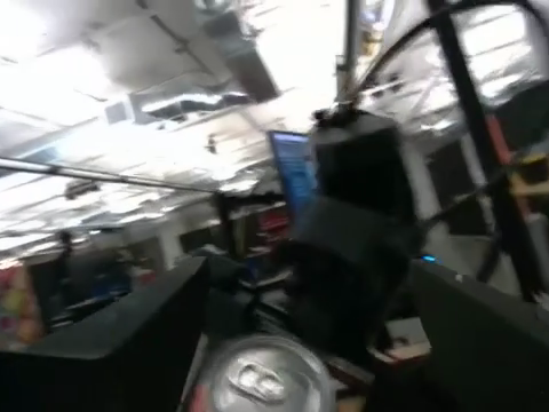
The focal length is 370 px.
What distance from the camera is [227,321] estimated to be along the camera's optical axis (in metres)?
0.20

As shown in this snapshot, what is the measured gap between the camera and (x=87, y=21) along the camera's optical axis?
2.94m

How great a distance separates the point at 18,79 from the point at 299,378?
408.1cm

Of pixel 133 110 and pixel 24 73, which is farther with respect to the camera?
pixel 133 110

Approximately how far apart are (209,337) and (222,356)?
0.04 metres

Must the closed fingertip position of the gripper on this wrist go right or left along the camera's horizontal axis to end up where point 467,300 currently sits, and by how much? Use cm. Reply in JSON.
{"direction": "right", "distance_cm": 3.0}

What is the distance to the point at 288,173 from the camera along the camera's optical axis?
1.12 m

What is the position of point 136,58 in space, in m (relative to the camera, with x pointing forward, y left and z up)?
(3.541, 1.316, 1.403)

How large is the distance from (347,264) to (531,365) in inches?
4.56

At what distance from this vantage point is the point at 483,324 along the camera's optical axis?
0.07m

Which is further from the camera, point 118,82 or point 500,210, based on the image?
point 118,82

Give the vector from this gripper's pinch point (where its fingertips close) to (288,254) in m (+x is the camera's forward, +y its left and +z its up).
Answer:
(0.086, 0.004, -0.005)

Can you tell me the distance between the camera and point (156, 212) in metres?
5.46

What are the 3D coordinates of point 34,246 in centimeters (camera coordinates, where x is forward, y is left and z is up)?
(484.7, 314.8, -53.4)

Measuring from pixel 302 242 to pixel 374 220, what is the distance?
0.04 m

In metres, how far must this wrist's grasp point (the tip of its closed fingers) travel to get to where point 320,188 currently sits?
0.14

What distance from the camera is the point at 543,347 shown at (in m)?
0.06

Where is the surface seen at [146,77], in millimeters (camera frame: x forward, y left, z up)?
(3840, 1320, 1331)

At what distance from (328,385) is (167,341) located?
0.354 feet

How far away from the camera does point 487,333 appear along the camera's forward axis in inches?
2.85

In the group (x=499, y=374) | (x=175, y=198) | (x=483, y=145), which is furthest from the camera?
(x=175, y=198)

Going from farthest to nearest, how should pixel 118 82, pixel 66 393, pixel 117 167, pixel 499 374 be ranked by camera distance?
pixel 117 167 → pixel 118 82 → pixel 499 374 → pixel 66 393

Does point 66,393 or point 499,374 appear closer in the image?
point 66,393

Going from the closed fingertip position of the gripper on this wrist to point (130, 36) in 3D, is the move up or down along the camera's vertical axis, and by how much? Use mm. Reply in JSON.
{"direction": "up", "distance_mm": 1503}

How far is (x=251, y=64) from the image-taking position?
3696mm

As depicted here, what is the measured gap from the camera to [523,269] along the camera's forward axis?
692 mm

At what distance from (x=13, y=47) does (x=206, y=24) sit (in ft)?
5.06
